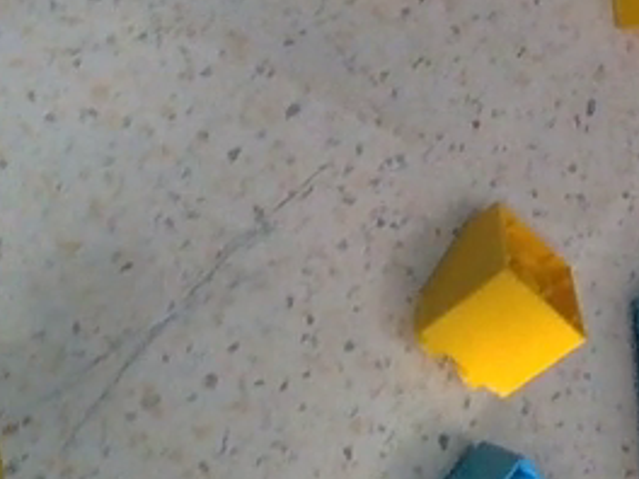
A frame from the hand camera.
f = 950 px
The estimated width of the yellow brick near (499, 315) is 3.9 centimetres.
The yellow brick near (499, 315) has a depth from the camera of 23.4 centimetres.
